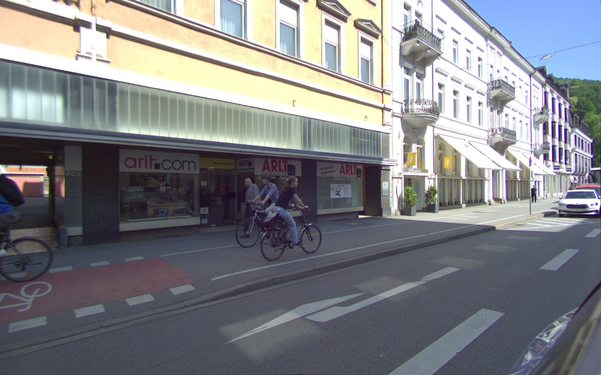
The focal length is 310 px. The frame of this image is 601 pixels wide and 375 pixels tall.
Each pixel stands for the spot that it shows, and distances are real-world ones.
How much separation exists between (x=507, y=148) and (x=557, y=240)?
78.9 feet

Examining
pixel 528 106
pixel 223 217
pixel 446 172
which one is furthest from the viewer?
pixel 528 106

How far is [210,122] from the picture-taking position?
10.9 m

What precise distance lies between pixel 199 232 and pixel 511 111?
3298cm

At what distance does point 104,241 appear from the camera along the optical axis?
26.5 feet

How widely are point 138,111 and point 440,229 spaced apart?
10.7 metres

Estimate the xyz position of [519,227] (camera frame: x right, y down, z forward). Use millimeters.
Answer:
(9122, 1703, 12709)

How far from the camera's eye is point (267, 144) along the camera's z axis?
11461mm

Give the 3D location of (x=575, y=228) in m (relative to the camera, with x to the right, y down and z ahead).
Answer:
(10.39, 1.61, 11.56)

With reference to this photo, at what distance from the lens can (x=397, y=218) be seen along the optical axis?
48.7ft

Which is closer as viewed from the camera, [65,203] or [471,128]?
[65,203]

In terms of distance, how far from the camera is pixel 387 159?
48.3 feet

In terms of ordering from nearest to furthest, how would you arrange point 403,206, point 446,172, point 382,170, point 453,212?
point 382,170
point 403,206
point 453,212
point 446,172

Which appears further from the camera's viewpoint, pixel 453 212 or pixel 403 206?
pixel 453 212

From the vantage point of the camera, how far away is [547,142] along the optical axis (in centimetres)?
3607

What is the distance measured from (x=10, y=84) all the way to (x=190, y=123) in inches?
177

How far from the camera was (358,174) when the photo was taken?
591 inches

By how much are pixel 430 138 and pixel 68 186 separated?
18.7 metres

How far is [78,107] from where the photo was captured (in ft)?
25.6

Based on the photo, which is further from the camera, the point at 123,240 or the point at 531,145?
the point at 531,145

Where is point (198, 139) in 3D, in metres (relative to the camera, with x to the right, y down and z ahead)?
(-3.07, -1.33, 9.78)

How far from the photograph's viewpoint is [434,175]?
19.8 m

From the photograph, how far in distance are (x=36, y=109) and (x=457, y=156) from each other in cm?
2419
